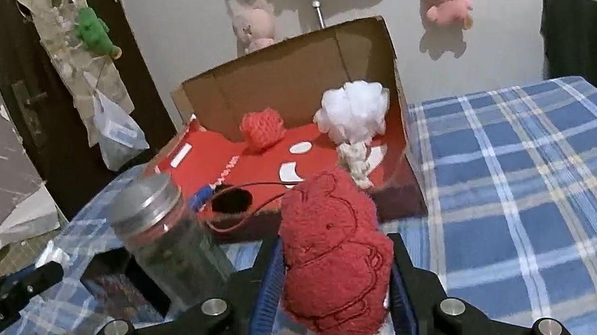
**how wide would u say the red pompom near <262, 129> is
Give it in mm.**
about 65mm

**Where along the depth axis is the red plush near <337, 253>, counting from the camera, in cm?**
about 9.7cm

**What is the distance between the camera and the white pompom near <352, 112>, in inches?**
about 15.7in

